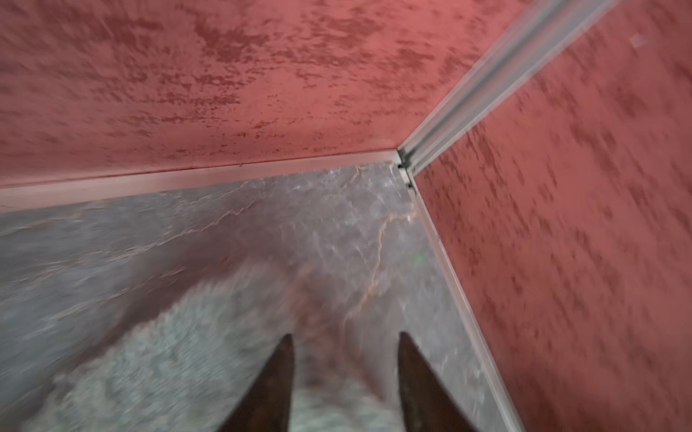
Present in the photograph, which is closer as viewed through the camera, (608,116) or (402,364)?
(402,364)

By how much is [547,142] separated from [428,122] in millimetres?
123

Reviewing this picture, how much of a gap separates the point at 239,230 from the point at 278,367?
153mm

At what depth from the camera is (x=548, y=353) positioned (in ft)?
0.85

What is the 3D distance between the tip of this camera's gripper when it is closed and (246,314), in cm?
12.1

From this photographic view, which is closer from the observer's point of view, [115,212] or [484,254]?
[115,212]

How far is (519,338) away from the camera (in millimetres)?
282

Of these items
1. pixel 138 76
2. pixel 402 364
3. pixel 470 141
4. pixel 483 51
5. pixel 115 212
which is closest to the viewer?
pixel 402 364

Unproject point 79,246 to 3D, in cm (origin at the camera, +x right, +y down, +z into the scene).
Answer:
(-17.9, 2.2, 16.5)

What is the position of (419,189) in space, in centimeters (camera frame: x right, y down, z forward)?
(12.0, -3.2, 37.5)

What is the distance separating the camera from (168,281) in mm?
176

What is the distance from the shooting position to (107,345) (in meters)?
0.15

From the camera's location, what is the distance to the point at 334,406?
0.19m

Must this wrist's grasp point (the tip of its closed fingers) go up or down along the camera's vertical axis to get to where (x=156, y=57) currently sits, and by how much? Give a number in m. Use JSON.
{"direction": "up", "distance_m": 0.128}

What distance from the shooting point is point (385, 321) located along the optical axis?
0.23 m

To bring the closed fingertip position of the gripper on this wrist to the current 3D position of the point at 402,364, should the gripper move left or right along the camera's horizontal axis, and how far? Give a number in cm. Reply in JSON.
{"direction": "right", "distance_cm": 2.1}

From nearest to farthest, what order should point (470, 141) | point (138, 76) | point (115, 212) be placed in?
point (138, 76) < point (115, 212) < point (470, 141)

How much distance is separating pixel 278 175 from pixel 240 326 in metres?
0.13

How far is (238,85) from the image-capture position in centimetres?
16.3

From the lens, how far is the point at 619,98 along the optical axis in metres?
0.18

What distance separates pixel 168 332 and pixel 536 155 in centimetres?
34.3

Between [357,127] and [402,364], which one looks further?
[357,127]

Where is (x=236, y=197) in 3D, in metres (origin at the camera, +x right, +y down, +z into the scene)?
(-0.094, -0.012, 0.218)

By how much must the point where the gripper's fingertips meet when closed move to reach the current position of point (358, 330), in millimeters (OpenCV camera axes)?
(15, 48, 122)

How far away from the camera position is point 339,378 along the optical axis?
198 millimetres

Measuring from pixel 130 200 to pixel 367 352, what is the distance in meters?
0.22

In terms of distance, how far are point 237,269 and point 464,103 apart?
0.28 meters
